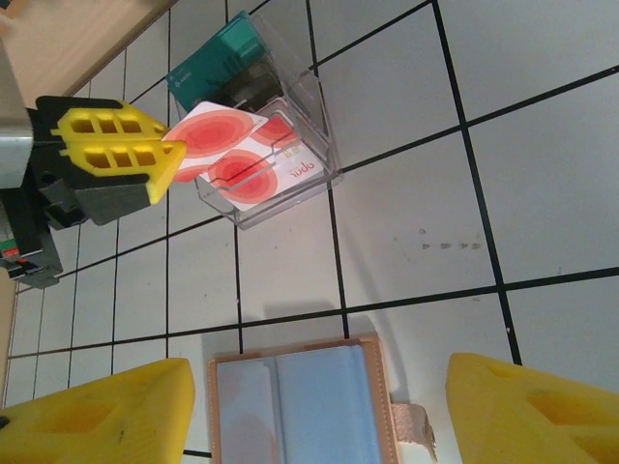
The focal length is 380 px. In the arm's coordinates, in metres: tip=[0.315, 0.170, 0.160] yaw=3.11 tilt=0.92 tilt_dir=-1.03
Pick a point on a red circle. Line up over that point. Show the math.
Red circle: pixel (237, 164)
Going straight down, the gripper lands at: (474, 355)
Error right in the image ≈ -0.137 m
Error up in the image ≈ 0.136 m
Image right, in the arm's axes = (cos(yaw), sin(yaw)) = (cos(3.11), sin(3.11)) = (-1.000, 0.032)
Image up, in the arm's axes = (-sin(yaw), cos(yaw)) = (-0.032, -1.000)
Move = error right × image right + error up × image up = -0.137 × (-1.000, 0.032) + 0.136 × (-0.032, -1.000) = (0.133, -0.140) m
New position = tip + move = (0.315, 0.170) + (0.133, -0.140) = (0.448, 0.030) m
Length of the move = √(0.133² + (-0.140)²) = 0.193 m
Lined up to begin with (within 0.02 m)? 0.193 ≥ 0.02, so no
